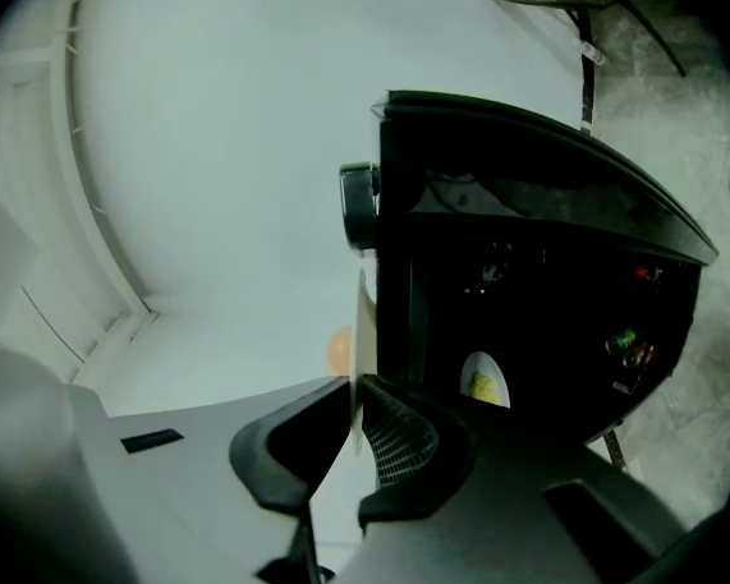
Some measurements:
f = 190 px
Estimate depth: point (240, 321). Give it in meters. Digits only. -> 0.999
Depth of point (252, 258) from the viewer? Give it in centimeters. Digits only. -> 81.0
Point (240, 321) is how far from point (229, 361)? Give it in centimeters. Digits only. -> 26.2
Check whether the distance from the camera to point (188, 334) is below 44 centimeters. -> Nope
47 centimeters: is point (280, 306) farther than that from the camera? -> Yep
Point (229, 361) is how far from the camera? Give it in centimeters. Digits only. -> 80.6
